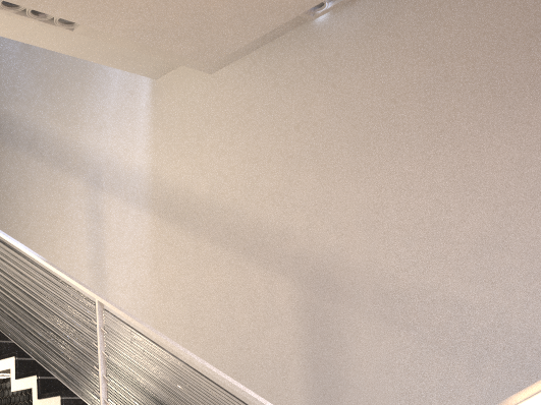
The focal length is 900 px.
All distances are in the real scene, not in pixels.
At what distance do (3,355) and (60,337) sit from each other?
2.80 feet

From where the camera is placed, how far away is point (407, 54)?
534 cm

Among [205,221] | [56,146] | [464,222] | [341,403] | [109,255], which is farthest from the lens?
[56,146]

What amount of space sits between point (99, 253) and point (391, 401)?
3.10 metres

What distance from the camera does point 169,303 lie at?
6531 mm

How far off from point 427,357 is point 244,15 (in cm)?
226

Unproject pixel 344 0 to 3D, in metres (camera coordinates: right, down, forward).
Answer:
(0.43, -1.20, 5.66)

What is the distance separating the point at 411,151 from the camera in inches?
206

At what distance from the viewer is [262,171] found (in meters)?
6.04

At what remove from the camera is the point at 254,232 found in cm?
601

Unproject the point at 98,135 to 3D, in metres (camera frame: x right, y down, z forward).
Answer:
(-1.43, -0.56, 7.48)

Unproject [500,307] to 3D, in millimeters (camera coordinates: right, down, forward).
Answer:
(1157, 538, 4681)

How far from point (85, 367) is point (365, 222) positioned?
195cm

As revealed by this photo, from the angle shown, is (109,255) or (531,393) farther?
(109,255)

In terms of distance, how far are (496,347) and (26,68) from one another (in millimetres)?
5519

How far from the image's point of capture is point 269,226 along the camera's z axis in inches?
233

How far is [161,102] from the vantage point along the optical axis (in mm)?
6925

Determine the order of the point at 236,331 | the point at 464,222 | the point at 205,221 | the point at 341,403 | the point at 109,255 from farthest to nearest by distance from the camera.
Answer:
1. the point at 109,255
2. the point at 205,221
3. the point at 236,331
4. the point at 341,403
5. the point at 464,222

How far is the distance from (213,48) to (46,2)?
119 centimetres

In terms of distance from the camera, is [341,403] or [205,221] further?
[205,221]

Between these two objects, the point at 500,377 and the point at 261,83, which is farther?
the point at 261,83

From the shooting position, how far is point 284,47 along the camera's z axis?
6.06 metres

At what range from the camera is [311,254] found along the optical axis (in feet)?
18.5
